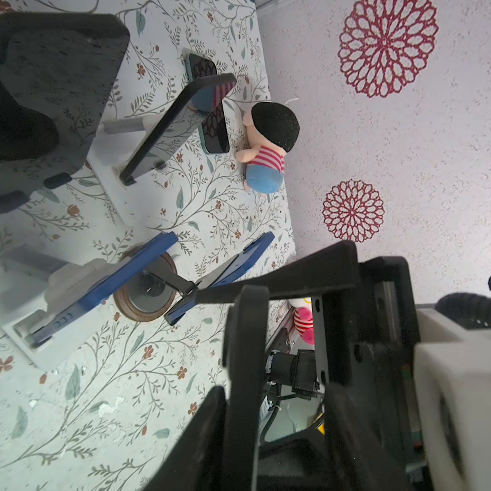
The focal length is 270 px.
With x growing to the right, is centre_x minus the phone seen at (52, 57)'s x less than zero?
no
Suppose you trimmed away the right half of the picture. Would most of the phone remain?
yes
